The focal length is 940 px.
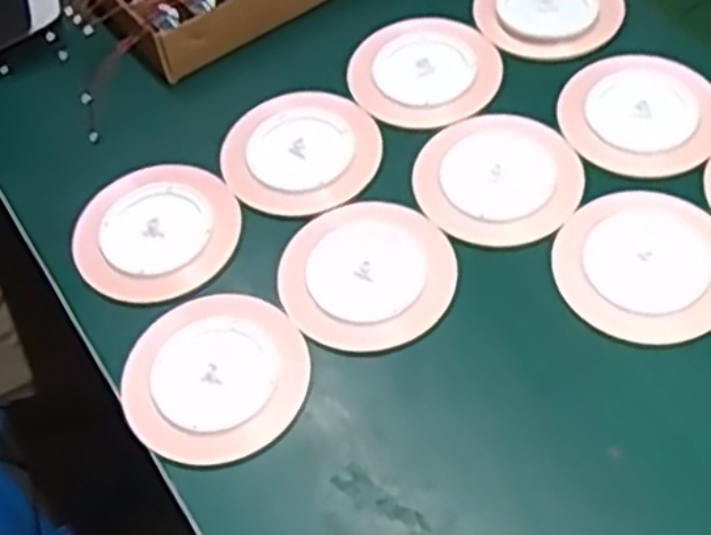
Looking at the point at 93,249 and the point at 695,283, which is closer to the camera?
the point at 695,283

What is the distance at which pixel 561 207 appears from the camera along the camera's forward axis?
1.818 feet

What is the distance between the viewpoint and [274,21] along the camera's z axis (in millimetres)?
672

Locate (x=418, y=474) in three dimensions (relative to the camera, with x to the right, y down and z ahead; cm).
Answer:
(3.2, 10.5, 47.5)

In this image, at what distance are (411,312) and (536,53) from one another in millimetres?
222

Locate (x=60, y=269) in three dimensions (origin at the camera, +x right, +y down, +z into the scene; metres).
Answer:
(-0.181, 0.001, 0.578)

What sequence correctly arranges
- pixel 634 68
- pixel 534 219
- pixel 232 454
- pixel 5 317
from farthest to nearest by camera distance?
pixel 5 317 > pixel 634 68 > pixel 534 219 > pixel 232 454

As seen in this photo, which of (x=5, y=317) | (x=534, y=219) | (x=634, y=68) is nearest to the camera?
(x=534, y=219)

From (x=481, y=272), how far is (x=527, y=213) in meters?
0.049

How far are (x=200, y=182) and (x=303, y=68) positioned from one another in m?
0.115

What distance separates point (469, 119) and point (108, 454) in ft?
1.876

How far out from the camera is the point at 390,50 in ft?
2.103

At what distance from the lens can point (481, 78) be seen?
2.036 feet

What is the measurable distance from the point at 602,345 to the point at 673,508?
0.092 m

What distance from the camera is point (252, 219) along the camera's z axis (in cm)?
57.9

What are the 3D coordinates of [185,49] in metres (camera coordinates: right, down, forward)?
(-0.116, -0.148, 0.640)

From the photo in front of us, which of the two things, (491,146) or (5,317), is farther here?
(5,317)

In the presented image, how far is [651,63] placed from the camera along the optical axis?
0.613 metres

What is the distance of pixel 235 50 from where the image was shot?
0.669 meters

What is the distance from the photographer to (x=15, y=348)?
0.819 m

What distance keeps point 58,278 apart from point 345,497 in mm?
233

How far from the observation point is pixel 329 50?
0.651m

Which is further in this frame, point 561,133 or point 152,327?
point 561,133
